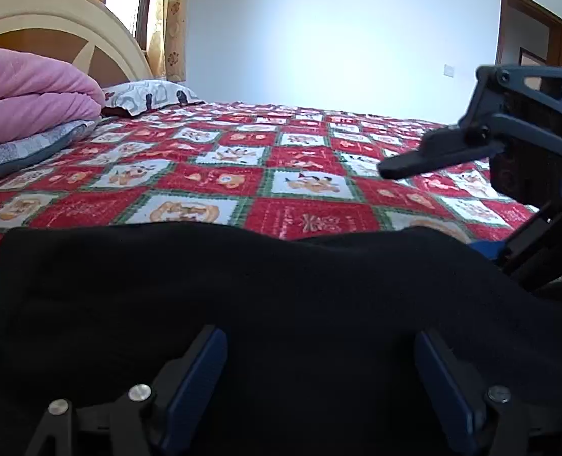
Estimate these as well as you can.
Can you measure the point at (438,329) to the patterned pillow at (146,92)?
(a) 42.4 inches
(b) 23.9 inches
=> a
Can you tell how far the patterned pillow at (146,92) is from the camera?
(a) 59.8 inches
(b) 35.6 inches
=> b
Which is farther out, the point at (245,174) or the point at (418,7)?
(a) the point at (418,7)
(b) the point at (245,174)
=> a
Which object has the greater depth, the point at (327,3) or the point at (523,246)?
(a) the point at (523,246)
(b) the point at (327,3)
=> b
